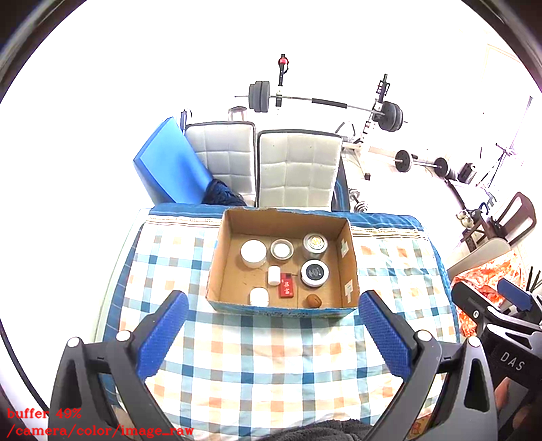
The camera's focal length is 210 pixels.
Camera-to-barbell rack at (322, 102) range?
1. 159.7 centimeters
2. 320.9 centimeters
1. 159.7 centimeters
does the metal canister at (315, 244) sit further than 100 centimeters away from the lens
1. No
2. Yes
1. No
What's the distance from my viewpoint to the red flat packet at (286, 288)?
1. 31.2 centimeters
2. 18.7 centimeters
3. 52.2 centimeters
3. 52.2 centimeters
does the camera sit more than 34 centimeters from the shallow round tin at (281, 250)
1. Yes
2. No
1. Yes
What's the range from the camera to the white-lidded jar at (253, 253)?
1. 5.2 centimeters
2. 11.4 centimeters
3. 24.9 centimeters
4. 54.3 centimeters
4. 54.3 centimeters
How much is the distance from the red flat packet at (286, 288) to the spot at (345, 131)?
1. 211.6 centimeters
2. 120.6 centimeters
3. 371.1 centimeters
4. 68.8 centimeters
1. 211.6 centimeters
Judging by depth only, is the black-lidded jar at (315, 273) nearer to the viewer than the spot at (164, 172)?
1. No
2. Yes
2. Yes
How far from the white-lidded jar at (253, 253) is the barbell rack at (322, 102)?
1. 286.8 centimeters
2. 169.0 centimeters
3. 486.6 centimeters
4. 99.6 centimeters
2. 169.0 centimeters
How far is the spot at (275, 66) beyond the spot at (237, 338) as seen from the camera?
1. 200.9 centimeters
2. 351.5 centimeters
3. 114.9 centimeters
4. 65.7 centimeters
3. 114.9 centimeters
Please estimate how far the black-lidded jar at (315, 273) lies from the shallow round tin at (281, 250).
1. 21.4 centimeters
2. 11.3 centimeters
2. 11.3 centimeters
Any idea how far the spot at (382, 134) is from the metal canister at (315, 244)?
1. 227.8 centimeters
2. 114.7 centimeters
1. 227.8 centimeters
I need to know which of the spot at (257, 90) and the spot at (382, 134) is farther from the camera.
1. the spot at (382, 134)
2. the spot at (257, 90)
1. the spot at (382, 134)
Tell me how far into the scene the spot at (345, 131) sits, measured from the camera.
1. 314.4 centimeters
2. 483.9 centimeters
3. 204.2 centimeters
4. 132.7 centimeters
3. 204.2 centimeters
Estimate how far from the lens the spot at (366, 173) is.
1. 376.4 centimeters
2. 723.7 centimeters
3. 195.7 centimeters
3. 195.7 centimeters
